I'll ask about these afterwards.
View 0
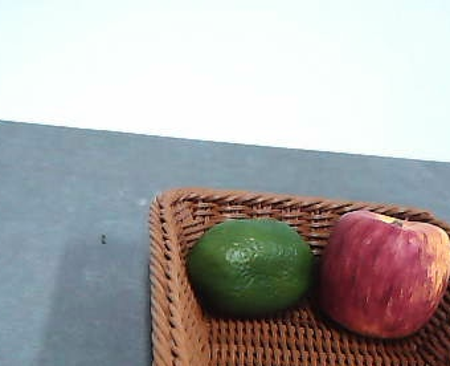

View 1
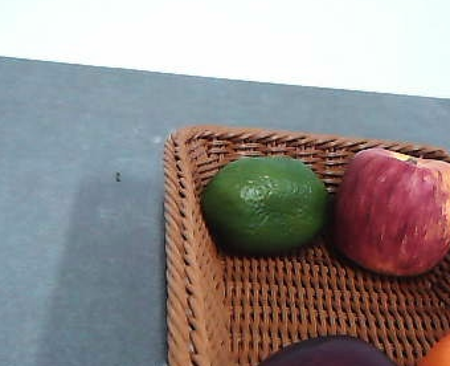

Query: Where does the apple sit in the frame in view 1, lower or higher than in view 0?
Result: higher
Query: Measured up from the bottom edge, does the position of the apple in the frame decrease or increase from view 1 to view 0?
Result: decrease
